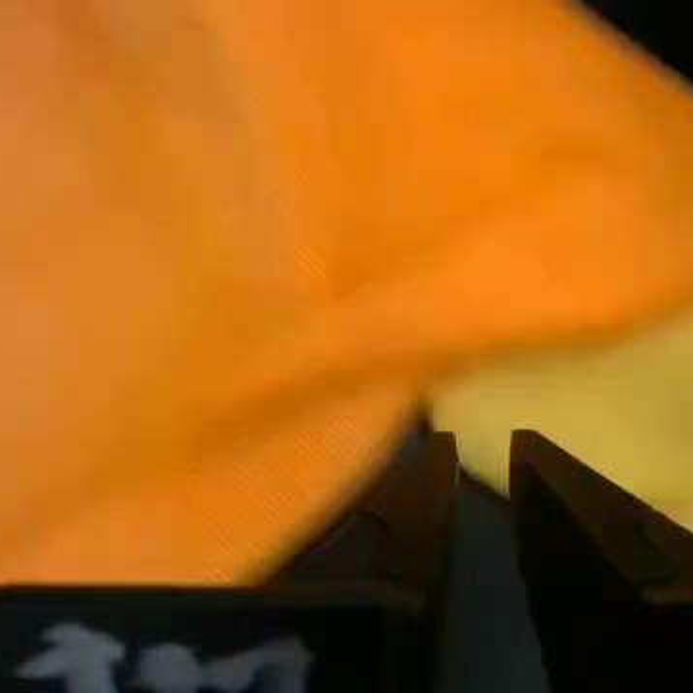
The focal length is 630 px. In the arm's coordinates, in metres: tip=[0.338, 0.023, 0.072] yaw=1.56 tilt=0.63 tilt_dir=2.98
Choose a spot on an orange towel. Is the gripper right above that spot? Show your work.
Orange towel: pixel (183, 218)
Going straight down, the gripper lands at: (433, 477)
Gap right in the picture ≈ -0.075 m
Gap up in the picture ≈ 0.076 m
Picture right, in the arm's axes = (cos(yaw), sin(yaw)) = (cos(1.56), sin(1.56)) = (0.011, 1.000)
Picture up, in the arm's axes = (-sin(yaw), cos(yaw)) = (-1.000, 0.011)
Move = gap right × picture right + gap up × picture up = -0.075 × (0.011, 1.000) + 0.076 × (-1.000, 0.011) = (-0.077, -0.074) m
New position = tip + move = (0.338, 0.023) + (-0.077, -0.074) = (0.261, -0.051) m
Length of the move = √((-0.077)² + (-0.074)²) = 0.107 m
Lined up (within 0.02 m)? 0.107 ≥ 0.02, so no
